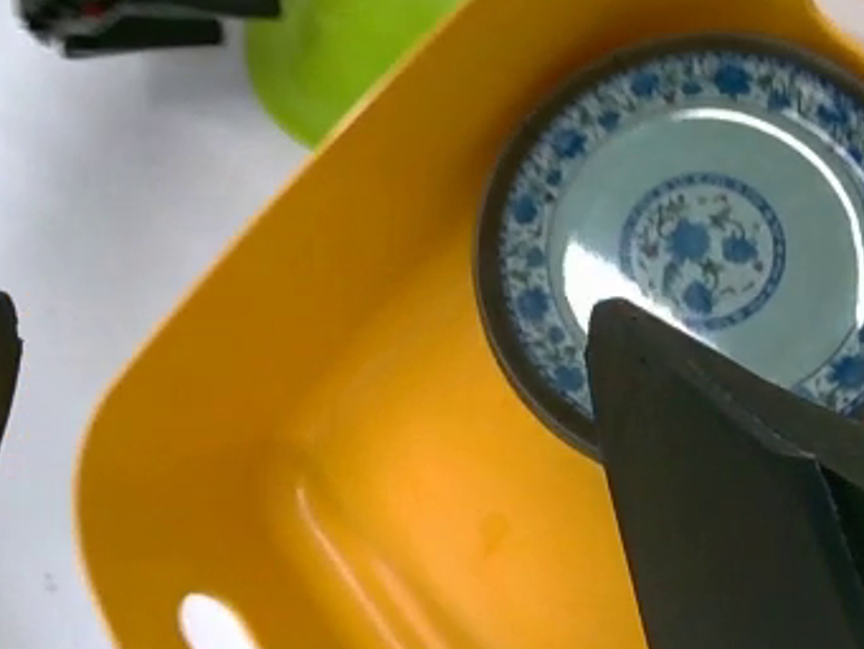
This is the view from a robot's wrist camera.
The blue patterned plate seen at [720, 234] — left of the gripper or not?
No.
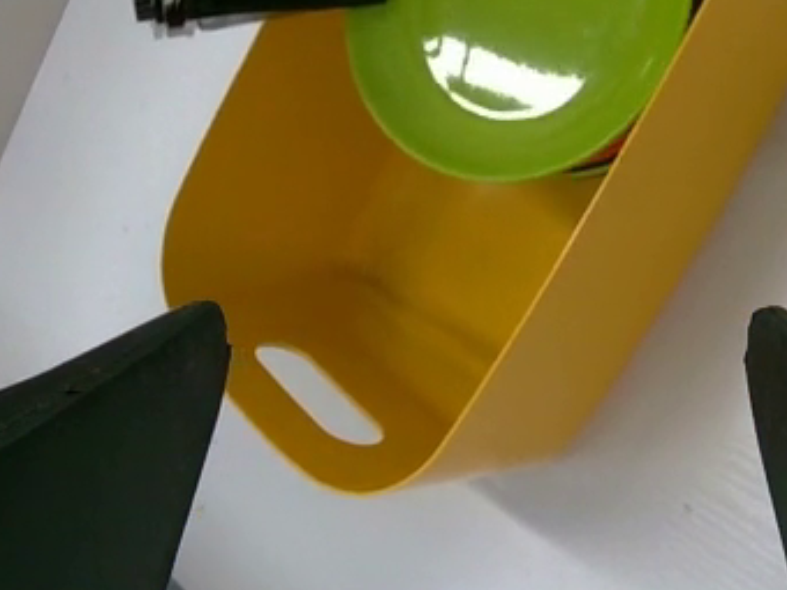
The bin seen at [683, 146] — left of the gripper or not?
No.
